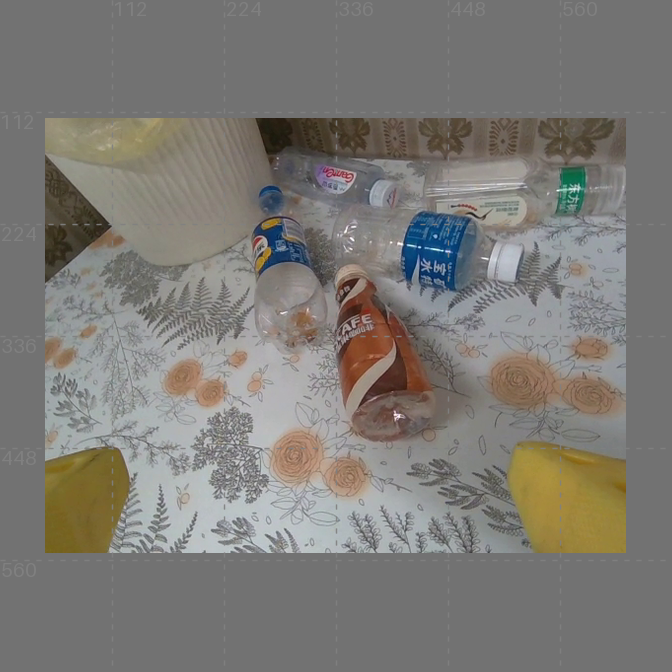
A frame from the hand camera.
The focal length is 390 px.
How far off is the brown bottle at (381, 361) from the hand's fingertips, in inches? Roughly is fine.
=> around 6 inches
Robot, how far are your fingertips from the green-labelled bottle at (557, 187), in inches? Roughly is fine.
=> around 14 inches
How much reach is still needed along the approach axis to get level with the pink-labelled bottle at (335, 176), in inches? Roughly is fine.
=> around 15 inches
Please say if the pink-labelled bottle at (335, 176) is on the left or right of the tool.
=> right
